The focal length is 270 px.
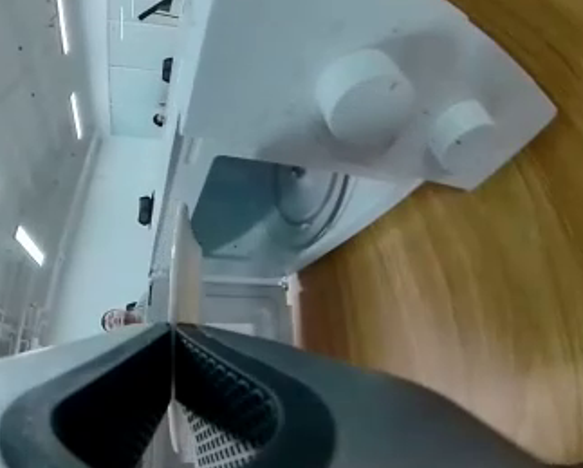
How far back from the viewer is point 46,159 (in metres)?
3.489

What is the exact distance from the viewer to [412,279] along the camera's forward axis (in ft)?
1.007

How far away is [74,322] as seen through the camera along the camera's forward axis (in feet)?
12.230

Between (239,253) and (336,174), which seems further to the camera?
(239,253)

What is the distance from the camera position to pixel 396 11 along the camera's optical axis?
3.46 inches

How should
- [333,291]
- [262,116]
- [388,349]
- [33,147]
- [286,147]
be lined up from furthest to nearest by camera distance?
[33,147]
[333,291]
[388,349]
[286,147]
[262,116]

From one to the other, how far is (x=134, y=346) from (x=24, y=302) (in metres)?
5.299

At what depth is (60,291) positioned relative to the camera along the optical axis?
371.1 centimetres

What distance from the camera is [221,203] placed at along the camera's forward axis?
1.621 feet

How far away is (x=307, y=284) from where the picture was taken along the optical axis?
0.471 metres

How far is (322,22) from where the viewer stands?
86 mm

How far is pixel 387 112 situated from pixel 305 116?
36 millimetres

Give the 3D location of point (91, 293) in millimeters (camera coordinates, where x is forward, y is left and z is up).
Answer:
(3960, 3430, -1210)

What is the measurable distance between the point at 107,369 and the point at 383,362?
32.5 centimetres

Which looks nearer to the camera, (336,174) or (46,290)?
(336,174)

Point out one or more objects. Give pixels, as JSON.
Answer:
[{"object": "plate", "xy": [177, 262]}]

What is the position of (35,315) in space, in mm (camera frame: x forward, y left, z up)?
(3214, 4115, -1610)

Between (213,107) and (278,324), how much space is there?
41.6 centimetres
